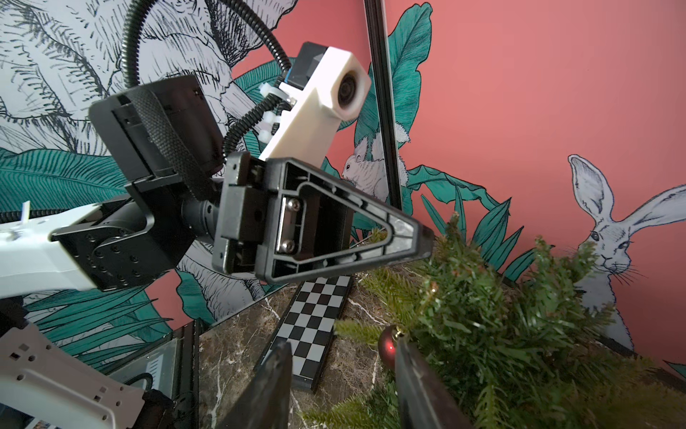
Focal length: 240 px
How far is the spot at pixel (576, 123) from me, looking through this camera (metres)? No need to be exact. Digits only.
0.37

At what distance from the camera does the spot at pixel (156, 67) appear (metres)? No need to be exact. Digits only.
0.45

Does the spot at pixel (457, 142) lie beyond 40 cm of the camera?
yep

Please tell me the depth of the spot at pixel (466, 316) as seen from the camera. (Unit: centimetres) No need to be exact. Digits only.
15

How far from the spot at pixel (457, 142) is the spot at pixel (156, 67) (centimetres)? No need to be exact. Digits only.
64

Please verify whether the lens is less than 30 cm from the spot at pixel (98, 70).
nope

